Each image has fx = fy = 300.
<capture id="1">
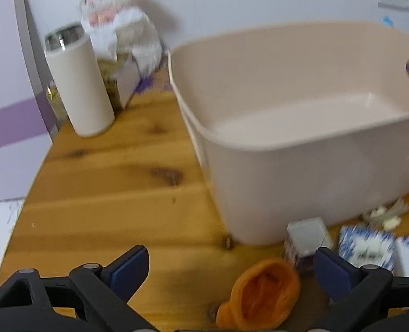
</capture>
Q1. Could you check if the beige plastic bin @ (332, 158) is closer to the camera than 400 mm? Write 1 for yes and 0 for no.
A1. 1

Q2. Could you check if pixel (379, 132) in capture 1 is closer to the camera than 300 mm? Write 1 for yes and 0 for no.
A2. 1

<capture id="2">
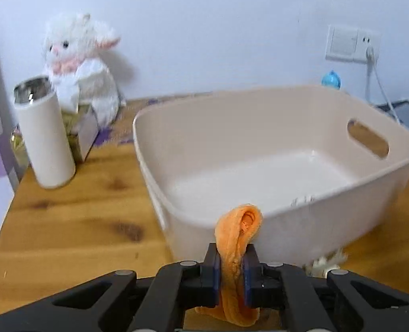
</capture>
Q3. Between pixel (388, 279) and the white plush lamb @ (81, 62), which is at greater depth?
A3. white plush lamb @ (81, 62)

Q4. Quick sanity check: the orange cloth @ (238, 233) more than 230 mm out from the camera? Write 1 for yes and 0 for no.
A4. 0

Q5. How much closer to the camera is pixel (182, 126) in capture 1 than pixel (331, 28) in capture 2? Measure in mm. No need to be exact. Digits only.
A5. 240

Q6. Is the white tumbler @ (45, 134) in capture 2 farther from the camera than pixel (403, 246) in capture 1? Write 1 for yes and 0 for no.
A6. 1

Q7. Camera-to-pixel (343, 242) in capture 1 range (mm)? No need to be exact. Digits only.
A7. 203

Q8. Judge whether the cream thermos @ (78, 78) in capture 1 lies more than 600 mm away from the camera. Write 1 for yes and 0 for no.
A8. 0

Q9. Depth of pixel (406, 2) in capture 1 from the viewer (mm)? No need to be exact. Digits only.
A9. 509

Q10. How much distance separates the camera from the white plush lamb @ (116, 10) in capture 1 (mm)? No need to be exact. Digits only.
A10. 452

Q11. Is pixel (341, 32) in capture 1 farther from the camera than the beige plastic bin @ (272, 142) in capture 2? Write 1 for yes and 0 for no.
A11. 0

